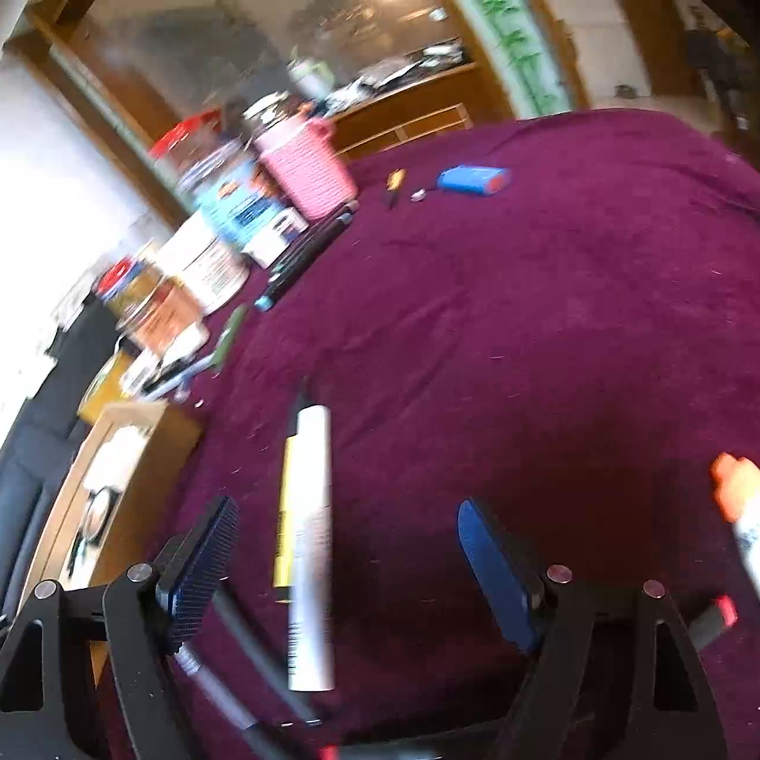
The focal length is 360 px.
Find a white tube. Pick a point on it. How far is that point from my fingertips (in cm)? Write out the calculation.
Where the fingertips would meet: at (349, 501), depth ≈ 12.9 cm
White tube: at (308, 637), depth ≈ 12.2 cm
Forward = object depth - fingertip depth = 12.2 - 12.9 = -0.7 cm
Right of the fingertips ≈ -1.6 cm
Down from the fingertips ≈ 5.8 cm
Total distance = √(forward² + right² + down²) = √((-0.7)² + (-1.6)² + 5.8²) = 6.1 cm
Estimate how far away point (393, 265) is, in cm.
27.4
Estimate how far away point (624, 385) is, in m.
0.122
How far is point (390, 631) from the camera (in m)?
0.117
